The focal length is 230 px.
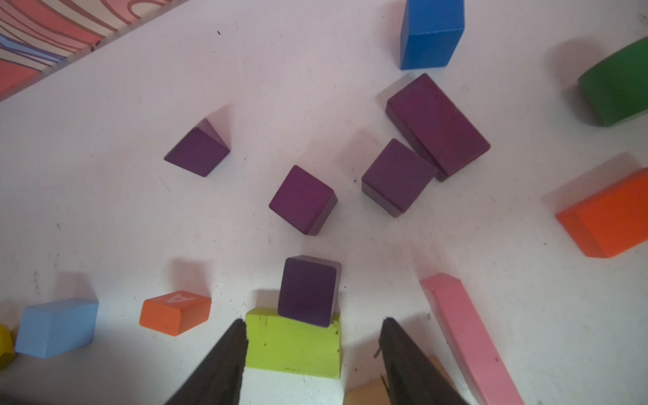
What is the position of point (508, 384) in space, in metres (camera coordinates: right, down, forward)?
(0.090, 0.078, 0.104)

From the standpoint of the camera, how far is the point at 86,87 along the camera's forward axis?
0.24 meters

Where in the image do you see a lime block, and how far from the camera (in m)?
(291, 346), 0.140 m

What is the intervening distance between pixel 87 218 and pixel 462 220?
1.024ft

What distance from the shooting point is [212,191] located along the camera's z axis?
7.36 inches

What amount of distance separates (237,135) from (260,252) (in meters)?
0.09

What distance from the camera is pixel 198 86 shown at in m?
0.21

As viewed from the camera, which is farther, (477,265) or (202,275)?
(202,275)

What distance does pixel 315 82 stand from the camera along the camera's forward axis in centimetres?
18.1

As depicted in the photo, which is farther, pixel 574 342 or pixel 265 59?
pixel 265 59

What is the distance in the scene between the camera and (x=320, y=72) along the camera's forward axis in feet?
0.59

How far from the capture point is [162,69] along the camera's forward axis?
0.22 m

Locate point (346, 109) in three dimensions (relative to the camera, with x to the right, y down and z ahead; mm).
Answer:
(25, -65, 172)

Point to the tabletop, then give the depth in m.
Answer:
[105, 210], 0.208 m

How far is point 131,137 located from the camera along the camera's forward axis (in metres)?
0.21

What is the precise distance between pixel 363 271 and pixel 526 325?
0.304 ft

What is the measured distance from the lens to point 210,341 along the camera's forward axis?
0.552ft

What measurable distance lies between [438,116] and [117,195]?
0.880ft
